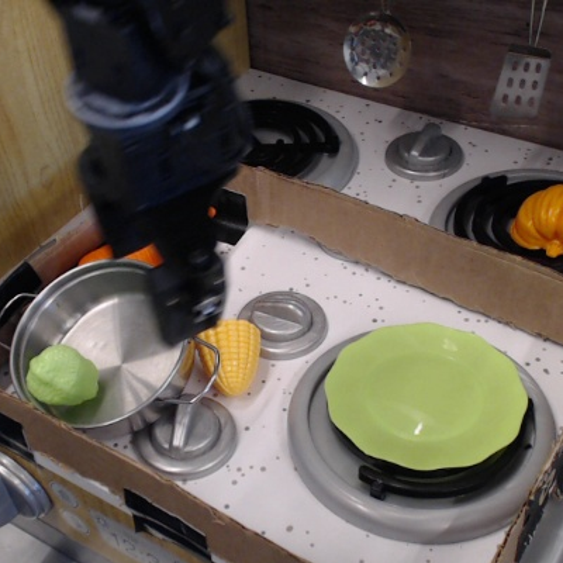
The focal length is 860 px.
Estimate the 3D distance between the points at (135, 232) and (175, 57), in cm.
13.3
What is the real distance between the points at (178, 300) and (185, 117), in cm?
6.8
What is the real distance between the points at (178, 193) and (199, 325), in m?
0.063
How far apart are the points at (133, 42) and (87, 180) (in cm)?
10.2
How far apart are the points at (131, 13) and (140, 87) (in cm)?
2.5
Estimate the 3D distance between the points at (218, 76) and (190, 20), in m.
0.028
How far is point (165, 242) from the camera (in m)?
0.303
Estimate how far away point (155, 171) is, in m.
0.301
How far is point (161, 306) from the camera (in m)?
0.319
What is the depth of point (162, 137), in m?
0.291
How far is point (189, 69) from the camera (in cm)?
27.3
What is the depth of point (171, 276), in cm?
31.2
